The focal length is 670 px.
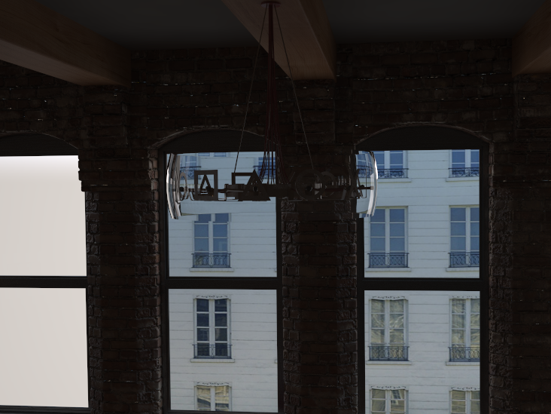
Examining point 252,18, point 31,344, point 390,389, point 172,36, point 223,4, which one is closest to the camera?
point 252,18

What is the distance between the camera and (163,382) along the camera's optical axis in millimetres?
5065

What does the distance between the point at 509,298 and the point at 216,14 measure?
8.79ft

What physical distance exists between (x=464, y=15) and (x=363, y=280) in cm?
198

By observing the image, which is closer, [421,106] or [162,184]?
[421,106]

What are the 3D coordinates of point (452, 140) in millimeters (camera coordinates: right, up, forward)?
(1255, 469, 4663)

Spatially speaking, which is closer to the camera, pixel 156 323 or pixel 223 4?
pixel 223 4

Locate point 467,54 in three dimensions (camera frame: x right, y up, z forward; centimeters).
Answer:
(129, 102, 443)

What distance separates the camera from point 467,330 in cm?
471

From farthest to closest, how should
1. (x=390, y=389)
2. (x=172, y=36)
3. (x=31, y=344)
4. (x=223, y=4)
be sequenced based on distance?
(x=31, y=344)
(x=390, y=389)
(x=172, y=36)
(x=223, y=4)

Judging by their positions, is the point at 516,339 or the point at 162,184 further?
the point at 162,184

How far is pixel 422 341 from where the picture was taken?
476 cm

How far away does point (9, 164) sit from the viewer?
17.2ft

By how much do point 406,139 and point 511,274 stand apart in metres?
1.18

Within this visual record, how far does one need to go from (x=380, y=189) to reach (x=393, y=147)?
32 cm

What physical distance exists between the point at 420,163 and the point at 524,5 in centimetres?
144

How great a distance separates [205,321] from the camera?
197 inches

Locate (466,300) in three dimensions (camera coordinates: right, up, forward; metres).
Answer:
(1.36, -0.67, 4.70)

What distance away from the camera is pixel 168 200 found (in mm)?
2463

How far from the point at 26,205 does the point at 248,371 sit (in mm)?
2121

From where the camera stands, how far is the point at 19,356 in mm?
5259

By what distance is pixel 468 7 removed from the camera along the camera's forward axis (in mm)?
3604

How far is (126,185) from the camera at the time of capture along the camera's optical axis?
4.90m
